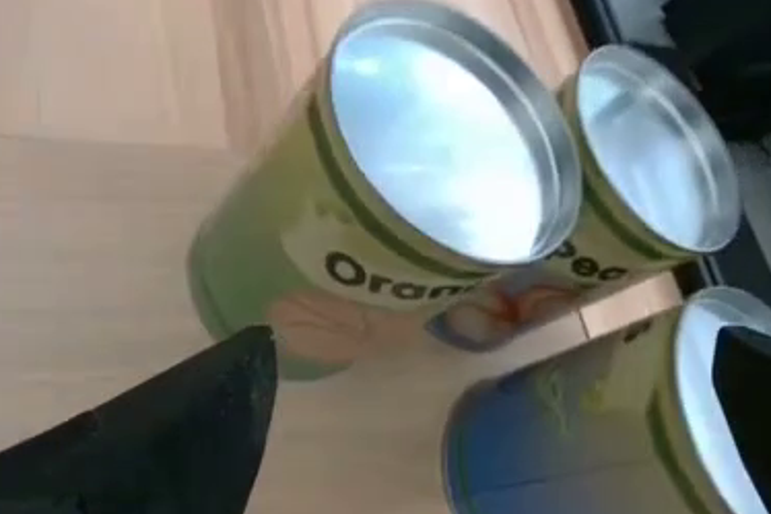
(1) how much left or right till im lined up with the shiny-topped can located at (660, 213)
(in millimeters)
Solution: Around 48 mm to the right.
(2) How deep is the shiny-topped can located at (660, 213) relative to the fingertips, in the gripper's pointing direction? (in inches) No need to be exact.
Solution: Approx. 3 in.
